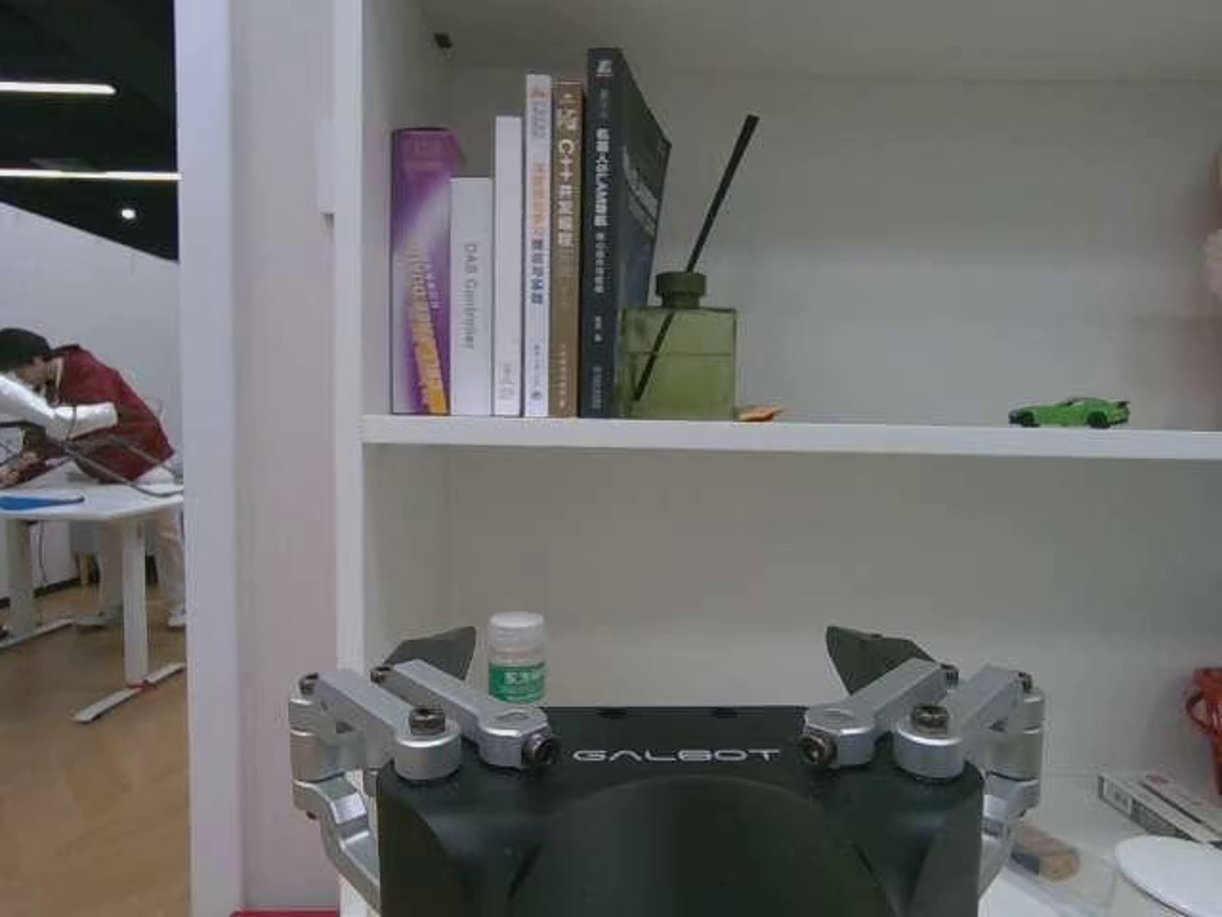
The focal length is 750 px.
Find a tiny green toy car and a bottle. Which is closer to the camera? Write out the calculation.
Tiny green toy car: at (1075, 411), depth: about 58.0 cm
Bottle: at (516, 631), depth: about 52.4 cm
Compare the depths: 52.4 < 58.0
Closer to the camera: bottle
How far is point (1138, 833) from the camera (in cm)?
64.3
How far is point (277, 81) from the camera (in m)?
0.719
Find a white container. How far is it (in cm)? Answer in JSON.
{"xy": [1169, 877], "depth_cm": 57.0}
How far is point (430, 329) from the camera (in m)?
0.544
